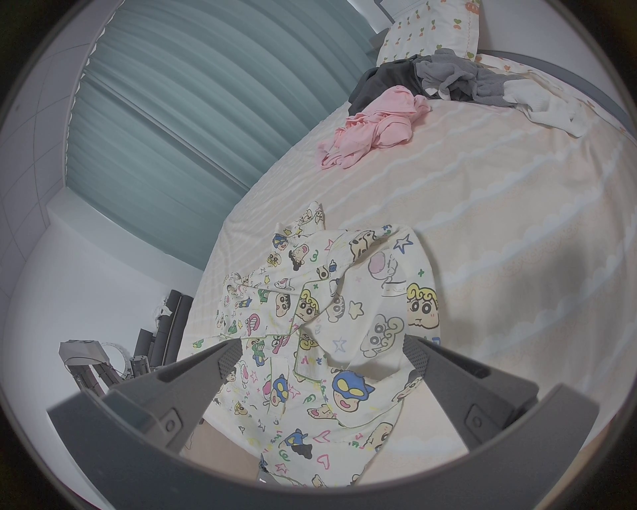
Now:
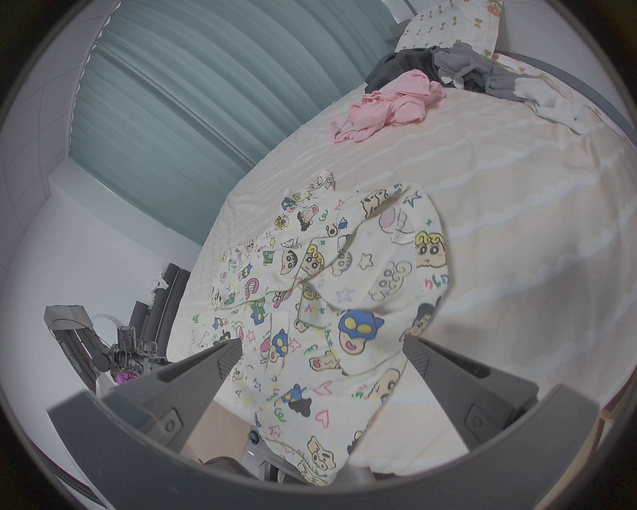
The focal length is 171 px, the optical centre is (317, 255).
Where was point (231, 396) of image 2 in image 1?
[235, 431]
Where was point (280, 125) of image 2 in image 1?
[270, 148]
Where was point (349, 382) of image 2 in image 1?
[345, 433]
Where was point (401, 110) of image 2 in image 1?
[387, 132]
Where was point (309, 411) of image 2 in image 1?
[311, 454]
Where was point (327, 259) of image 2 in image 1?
[322, 304]
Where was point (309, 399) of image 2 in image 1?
[309, 445]
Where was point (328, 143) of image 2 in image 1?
[316, 170]
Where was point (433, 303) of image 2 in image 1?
hidden
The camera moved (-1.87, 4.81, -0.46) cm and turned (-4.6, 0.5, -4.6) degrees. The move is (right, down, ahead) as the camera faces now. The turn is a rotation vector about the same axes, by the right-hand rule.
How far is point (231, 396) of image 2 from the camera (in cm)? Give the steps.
Same point in image 1: (235, 431)
Lens distortion: too large to triangulate
Depth ≈ 25.4 cm
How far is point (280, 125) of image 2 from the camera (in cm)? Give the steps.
Same point in image 1: (270, 148)
Lens distortion: too large to triangulate
Depth ≈ 117.8 cm
